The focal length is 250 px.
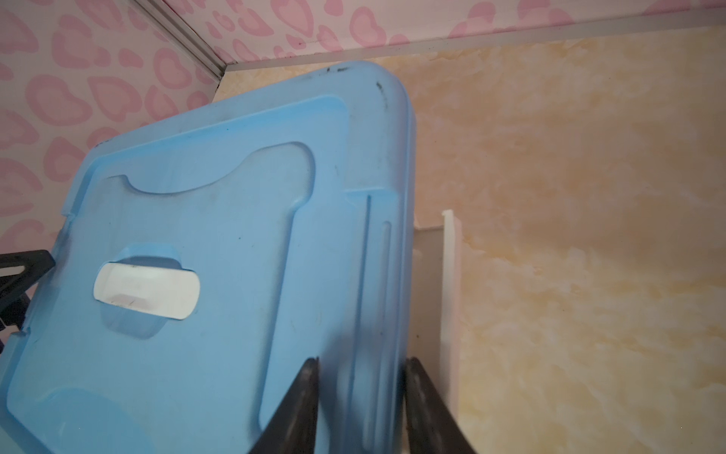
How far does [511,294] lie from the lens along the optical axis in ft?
0.742

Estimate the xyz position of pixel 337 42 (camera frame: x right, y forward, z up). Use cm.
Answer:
(-3.9, 42.8, 29.1)

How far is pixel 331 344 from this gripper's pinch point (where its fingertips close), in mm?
14

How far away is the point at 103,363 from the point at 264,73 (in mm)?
486

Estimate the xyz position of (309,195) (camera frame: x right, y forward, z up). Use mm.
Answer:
(-25, 122, 14)

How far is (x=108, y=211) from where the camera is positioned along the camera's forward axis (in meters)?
0.206

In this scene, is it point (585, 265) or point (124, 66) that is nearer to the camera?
point (585, 265)

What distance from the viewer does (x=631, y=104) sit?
0.749ft

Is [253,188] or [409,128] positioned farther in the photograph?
[253,188]

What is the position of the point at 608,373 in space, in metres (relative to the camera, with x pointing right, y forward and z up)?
(0.182, 0.186, -0.100)

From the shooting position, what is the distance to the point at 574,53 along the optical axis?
0.262m

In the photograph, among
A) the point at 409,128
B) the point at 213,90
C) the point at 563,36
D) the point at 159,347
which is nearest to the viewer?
the point at 409,128

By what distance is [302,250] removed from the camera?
4.55 inches

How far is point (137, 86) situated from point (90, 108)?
89 millimetres

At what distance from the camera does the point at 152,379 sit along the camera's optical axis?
134 mm

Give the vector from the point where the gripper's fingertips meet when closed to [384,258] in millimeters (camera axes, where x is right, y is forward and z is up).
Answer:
(10, 2, 39)

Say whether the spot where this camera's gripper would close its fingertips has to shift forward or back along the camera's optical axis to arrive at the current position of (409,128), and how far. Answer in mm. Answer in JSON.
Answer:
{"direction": "forward", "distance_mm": 18}

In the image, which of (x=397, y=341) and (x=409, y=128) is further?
(x=409, y=128)

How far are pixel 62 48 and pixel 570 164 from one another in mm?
738

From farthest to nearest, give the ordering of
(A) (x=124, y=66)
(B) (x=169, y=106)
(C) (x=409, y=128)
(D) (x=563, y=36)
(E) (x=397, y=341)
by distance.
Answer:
(B) (x=169, y=106), (A) (x=124, y=66), (D) (x=563, y=36), (C) (x=409, y=128), (E) (x=397, y=341)

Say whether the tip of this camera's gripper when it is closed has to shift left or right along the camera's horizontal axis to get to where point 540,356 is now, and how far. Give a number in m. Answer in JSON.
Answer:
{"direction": "right", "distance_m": 0.147}

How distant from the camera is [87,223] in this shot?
21.7 centimetres

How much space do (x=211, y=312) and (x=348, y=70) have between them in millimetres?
133

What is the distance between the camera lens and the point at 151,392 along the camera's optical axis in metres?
0.132

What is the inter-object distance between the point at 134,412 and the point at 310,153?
0.158 metres

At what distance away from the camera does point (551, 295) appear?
213 mm

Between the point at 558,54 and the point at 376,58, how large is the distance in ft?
0.730
